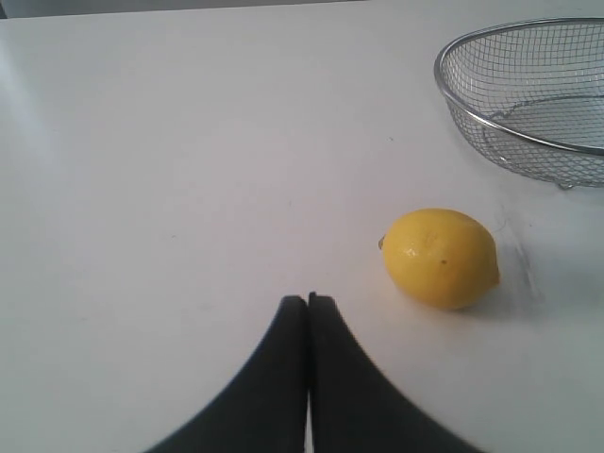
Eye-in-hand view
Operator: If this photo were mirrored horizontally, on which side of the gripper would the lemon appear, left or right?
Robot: left
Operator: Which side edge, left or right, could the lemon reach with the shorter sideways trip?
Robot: right
